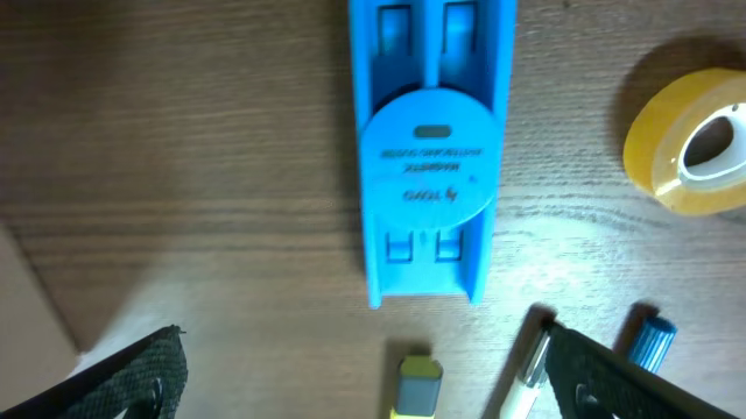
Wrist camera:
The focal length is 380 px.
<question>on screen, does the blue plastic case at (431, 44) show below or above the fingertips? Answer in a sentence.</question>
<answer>The blue plastic case at (431, 44) appears above the fingertips in the photo.</answer>
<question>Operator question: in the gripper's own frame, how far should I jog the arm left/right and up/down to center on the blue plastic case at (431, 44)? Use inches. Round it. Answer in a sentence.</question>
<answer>To center the blue plastic case at (431, 44) on the tool axis, the gripper moves 1 inch right and 3 inches up.</answer>
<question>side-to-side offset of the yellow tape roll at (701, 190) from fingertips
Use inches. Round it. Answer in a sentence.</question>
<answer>The side-to-side move that centers the gripper on the yellow tape roll at (701, 190) is 5 inches right.</answer>
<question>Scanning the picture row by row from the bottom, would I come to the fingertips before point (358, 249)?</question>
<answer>Yes.</answer>
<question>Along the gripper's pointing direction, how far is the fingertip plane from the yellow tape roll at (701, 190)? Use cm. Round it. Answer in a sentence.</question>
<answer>For the fingertips to be even with the yellow tape roll at (701, 190), the arm must advance 7 centimeters.</answer>
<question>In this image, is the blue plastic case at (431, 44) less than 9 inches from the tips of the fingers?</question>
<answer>Yes.</answer>
